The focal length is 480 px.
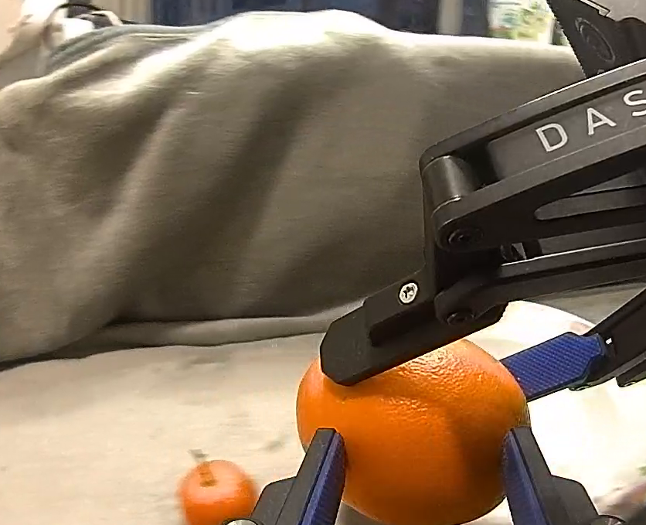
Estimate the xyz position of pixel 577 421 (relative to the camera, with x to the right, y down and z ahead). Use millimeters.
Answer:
(133, 83, 215)

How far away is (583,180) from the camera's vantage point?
5.9cm

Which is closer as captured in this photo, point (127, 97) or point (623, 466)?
point (623, 466)

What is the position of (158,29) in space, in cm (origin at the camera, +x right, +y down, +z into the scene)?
(-11.5, -15.3, 27.4)

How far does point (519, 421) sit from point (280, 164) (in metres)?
0.222

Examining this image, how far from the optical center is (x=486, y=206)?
0.216 feet

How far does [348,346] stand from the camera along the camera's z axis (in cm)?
11.7

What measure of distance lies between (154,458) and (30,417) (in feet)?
0.359

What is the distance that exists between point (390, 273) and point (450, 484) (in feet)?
0.754

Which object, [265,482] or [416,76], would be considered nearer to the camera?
[265,482]

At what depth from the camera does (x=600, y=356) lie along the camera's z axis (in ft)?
0.424

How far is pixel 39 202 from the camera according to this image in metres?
0.278

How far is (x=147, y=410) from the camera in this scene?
0.266 meters

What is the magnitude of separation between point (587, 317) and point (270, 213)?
240mm

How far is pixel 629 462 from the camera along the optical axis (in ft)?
0.563

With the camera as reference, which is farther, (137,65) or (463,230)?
(137,65)

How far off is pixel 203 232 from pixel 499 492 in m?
0.244

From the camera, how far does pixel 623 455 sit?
0.180 m

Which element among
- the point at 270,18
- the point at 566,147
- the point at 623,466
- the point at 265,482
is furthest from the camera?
the point at 270,18

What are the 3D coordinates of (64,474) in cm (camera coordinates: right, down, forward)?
(-15.4, 11.1, 22.2)

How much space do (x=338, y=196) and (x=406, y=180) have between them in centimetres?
4.3

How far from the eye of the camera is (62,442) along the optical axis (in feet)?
0.800

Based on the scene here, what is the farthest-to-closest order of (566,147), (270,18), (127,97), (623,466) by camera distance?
(270,18), (127,97), (623,466), (566,147)
